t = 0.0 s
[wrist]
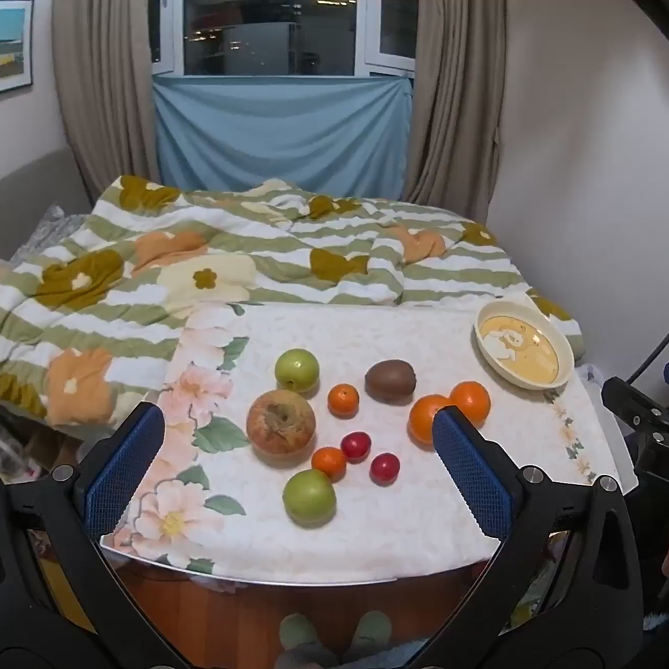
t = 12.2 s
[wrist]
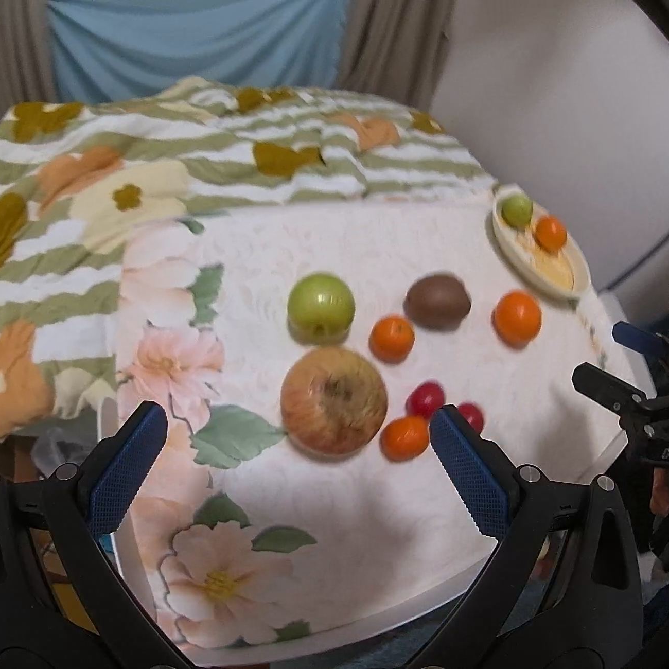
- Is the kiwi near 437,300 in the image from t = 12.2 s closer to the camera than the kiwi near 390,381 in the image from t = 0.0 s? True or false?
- True.
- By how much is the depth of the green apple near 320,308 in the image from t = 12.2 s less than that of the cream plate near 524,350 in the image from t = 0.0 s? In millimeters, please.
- 198 mm.
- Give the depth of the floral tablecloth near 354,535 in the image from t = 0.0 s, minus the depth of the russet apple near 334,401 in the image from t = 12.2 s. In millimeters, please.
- 73 mm.
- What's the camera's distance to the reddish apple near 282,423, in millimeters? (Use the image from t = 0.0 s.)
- About 298 mm.
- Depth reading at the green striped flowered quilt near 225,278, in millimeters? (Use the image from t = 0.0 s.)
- About 852 mm.
